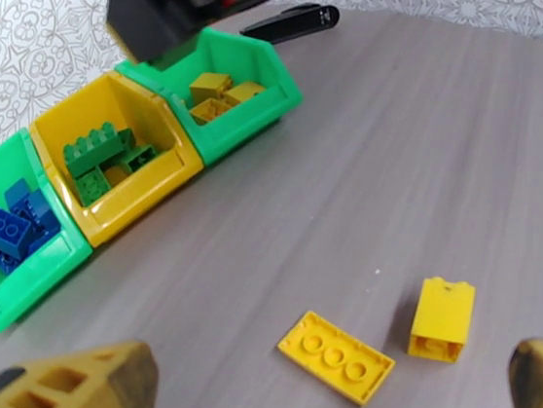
Compared to the yellow brick at <445, 309>, is the small blue brick at <4, 231> more to the left or to the right in this photo?
Options: right | left
left
Against the small blue brick at <4, 231>, is the yellow bin at <115, 99> positioned right or left in this shot?
Options: right | left
right
To reach the yellow brick at <445, 309> in this image, which way should the yellow bin at <115, 99> go vertically?
Options: up | down
down
Toward the yellow bin at <115, 99> in the image: is the small blue brick at <4, 231> moved up or down?
Options: down | up
up
Looking at the yellow bin at <115, 99>, would the small blue brick at <4, 231> have to come closer to the camera or go farther from it to end up there?
Options: farther | closer
farther
With respect to the camera, is the yellow brick at <445, 309> moved farther or closer when it's brought to the yellow bin at <115, 99>?
Options: closer | farther
farther
